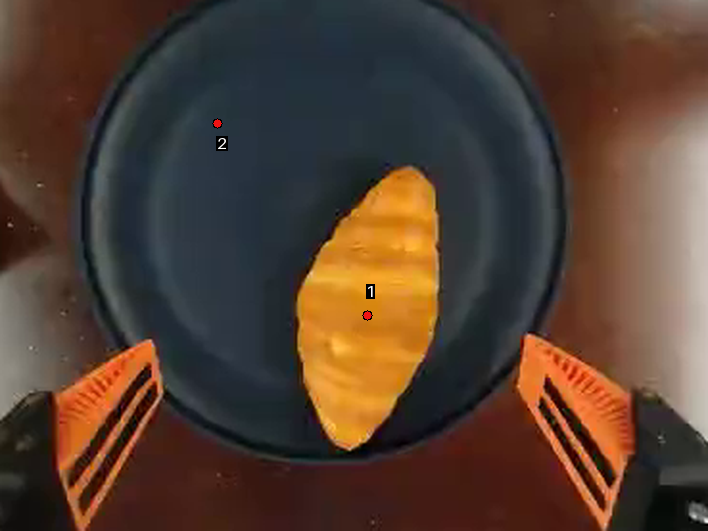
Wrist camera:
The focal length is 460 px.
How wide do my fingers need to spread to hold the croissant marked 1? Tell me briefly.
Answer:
About 2.7 in across.
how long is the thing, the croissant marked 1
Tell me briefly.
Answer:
Around 4.9 in, longest side.
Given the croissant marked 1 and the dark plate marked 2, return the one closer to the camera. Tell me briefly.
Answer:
Going with the croissant.
